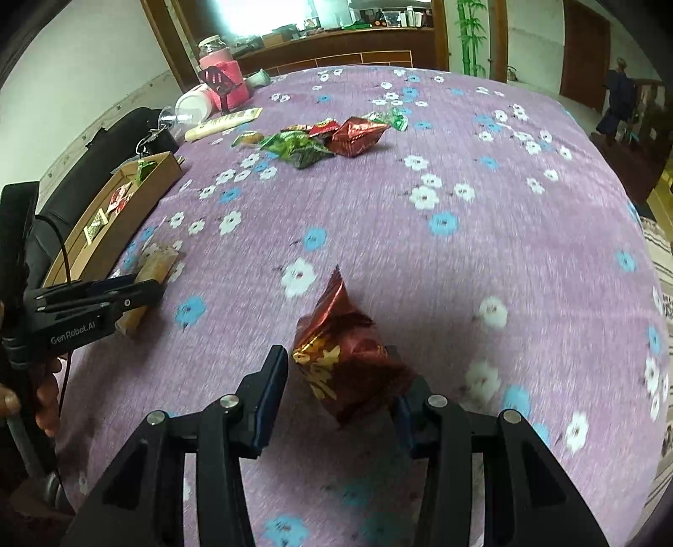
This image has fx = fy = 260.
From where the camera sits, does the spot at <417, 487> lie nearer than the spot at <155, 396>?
yes

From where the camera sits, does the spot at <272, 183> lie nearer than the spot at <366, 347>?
no

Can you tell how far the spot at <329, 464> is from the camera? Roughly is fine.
10 cm

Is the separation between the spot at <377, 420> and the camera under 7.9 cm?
no

